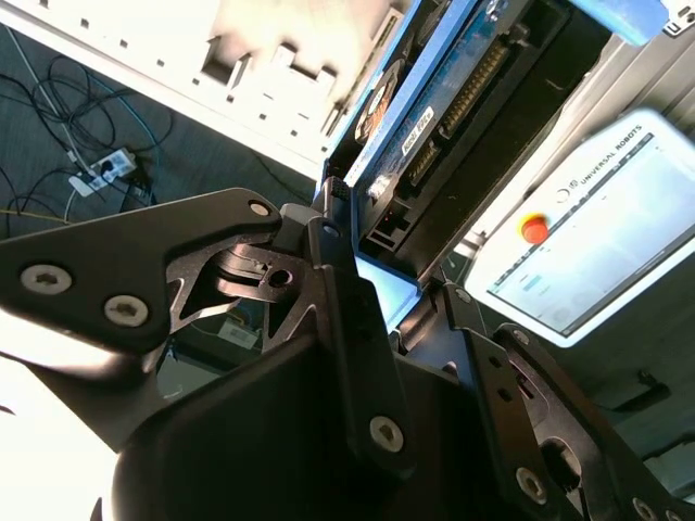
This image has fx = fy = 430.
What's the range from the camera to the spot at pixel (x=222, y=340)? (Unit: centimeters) 174.2 centimeters
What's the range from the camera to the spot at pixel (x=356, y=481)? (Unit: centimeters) 6.2 centimeters
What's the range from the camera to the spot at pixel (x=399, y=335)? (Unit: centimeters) 13.4 centimeters
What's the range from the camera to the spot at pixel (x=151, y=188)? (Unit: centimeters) 143.1 centimeters
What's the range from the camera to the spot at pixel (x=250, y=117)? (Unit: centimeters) 49.2 centimeters
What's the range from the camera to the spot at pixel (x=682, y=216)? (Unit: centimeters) 52.2 centimeters
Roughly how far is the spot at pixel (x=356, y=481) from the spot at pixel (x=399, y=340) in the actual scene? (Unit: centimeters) 7.2 centimeters
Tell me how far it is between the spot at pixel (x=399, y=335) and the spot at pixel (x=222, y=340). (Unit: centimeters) 171.8 centimeters
